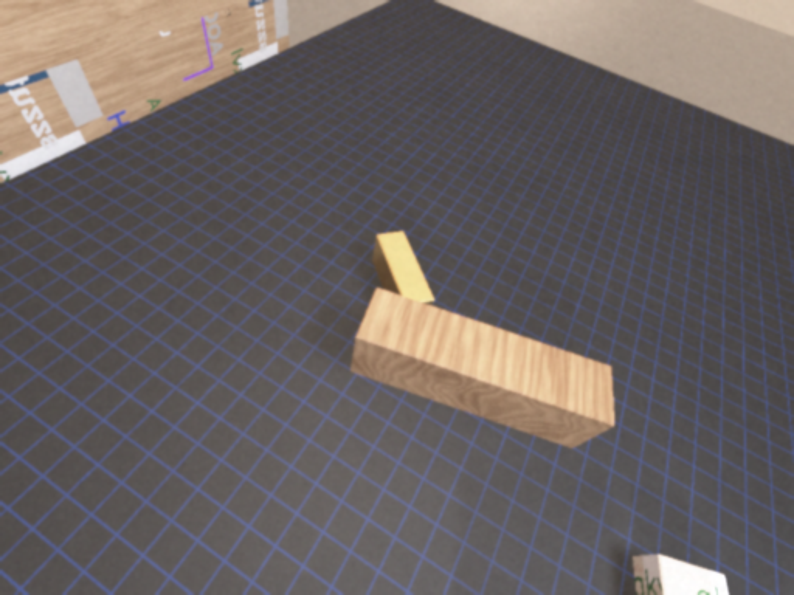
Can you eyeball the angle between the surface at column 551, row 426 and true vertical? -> around 0 deg
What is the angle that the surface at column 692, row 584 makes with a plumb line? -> around 90 deg
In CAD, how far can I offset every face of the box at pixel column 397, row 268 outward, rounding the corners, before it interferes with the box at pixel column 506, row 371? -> around 0.005 metres
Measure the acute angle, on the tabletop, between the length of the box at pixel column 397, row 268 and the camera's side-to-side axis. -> around 71 deg
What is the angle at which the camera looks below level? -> around 53 deg
